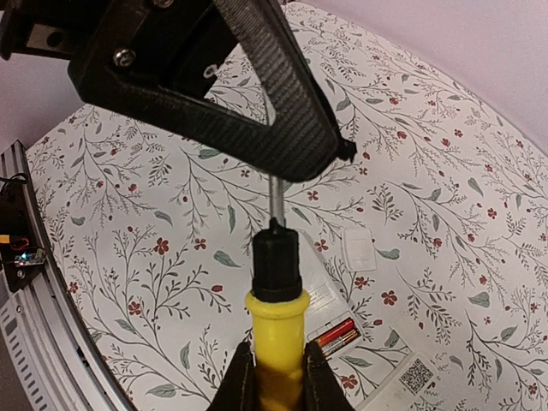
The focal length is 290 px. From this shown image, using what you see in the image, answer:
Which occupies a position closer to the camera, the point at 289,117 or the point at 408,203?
the point at 289,117

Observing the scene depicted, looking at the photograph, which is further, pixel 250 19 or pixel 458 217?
pixel 458 217

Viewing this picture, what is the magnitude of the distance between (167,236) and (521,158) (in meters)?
0.557

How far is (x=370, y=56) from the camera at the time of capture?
48.6 centimetres

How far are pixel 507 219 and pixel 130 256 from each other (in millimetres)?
491

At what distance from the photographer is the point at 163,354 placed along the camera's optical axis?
0.837ft

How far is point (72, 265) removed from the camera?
0.979 ft

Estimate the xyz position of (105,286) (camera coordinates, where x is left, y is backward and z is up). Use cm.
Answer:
(19.4, -28.8, -9.4)

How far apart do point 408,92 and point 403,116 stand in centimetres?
6.7

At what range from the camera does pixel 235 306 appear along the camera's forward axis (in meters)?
0.281

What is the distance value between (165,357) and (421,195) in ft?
1.146

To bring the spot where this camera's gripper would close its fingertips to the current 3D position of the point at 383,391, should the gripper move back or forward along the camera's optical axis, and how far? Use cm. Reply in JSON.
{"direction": "forward", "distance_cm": 12.4}

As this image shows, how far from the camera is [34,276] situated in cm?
28.5

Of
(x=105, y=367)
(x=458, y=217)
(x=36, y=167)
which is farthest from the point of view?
(x=36, y=167)

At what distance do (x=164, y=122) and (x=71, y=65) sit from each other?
0.045 meters

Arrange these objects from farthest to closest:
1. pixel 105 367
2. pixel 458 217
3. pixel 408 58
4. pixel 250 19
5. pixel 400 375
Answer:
pixel 408 58 > pixel 458 217 > pixel 105 367 > pixel 400 375 > pixel 250 19

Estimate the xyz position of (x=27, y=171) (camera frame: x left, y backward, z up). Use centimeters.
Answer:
(42.8, -37.7, 5.6)

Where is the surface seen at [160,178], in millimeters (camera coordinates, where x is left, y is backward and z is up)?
(148, -357, 33)

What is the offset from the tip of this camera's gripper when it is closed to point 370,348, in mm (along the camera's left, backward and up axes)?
(-93, -163, -91)

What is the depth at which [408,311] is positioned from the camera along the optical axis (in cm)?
27.1

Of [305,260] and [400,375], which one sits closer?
[400,375]

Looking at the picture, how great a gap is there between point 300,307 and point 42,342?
361 millimetres

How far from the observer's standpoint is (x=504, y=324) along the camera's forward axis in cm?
25.3

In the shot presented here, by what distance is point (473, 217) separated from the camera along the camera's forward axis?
321mm

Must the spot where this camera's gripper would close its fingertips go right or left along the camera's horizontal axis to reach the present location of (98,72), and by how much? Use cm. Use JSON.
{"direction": "left", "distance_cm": 5.4}

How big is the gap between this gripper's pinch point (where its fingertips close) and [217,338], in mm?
198

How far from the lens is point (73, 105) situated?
1.495 feet
